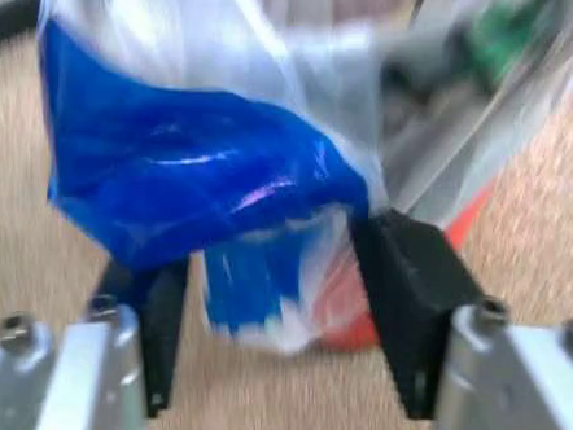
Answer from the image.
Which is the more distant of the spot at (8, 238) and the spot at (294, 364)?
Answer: the spot at (8, 238)
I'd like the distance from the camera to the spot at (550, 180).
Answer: approximately 39.0 cm
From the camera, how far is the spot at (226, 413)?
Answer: approximately 34.1 cm
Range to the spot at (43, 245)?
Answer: approximately 41.4 cm
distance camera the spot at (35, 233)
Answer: approximately 42.0 cm
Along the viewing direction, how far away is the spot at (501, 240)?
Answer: approximately 37.7 cm
